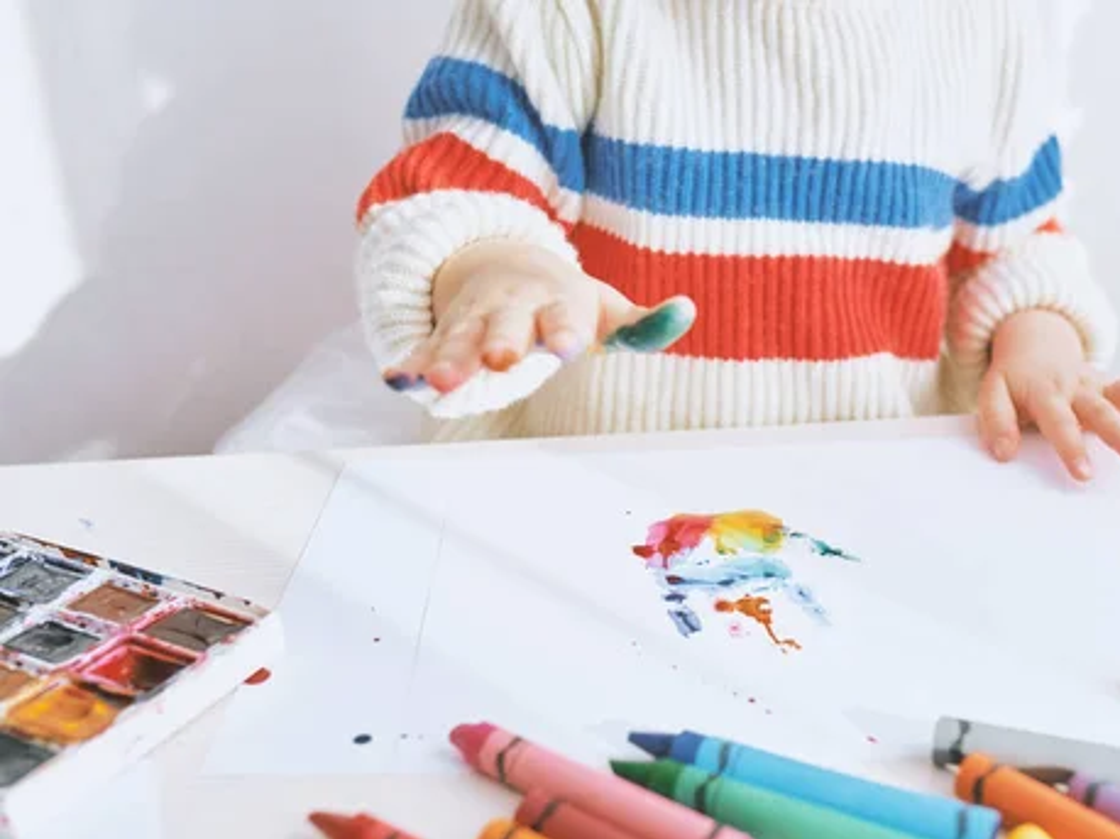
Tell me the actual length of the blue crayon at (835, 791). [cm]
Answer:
9.1
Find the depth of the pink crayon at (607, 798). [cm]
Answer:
53.2
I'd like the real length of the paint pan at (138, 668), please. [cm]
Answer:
3.0
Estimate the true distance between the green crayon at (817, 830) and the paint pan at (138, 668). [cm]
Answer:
18.1
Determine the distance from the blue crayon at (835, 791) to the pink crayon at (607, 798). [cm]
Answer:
5.5
